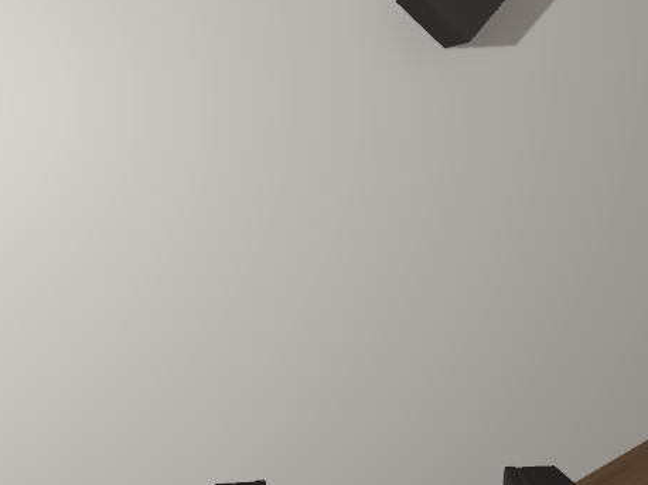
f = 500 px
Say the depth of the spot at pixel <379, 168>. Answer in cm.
around 37.2 cm
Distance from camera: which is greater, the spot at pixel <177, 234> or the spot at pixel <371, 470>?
the spot at pixel <371, 470>
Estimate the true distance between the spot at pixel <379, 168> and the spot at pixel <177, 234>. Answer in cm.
around 15.8 cm
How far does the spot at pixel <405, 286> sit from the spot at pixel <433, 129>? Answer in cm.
around 12.4 cm
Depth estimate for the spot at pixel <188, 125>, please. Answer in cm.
around 35.3 cm
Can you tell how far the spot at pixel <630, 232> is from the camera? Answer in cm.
around 40.3 cm
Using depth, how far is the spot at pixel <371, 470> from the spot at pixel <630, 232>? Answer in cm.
around 29.8 cm
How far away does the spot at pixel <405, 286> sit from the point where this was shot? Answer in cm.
around 40.2 cm
